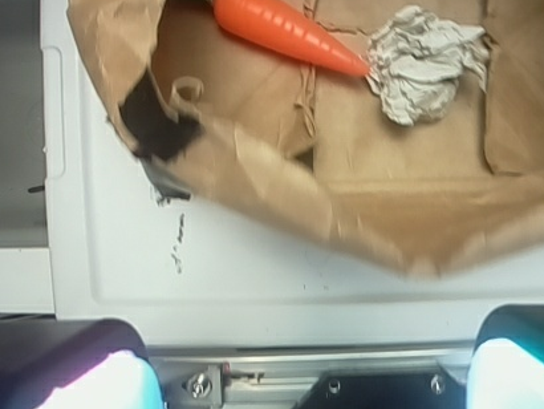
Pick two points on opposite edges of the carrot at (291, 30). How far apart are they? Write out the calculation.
True size ~ 2.4 cm
Opposite edges: (281, 53), (300, 14)
Size in pixels = sqrt((300 - 281)**2 + (53 - 14)**2) = 43 px
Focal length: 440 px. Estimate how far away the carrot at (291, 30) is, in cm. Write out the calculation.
Depth = focal length * true size / size in pixels = 440 * 2.4 / 43 = 24.6 cm
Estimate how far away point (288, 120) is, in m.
0.261
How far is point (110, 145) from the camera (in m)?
0.273
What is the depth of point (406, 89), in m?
0.232
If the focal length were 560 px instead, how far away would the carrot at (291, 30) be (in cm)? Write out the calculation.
Depth = focal length * true size / size in pixels = 560 * 2.4 / 43 = 31.3 cm
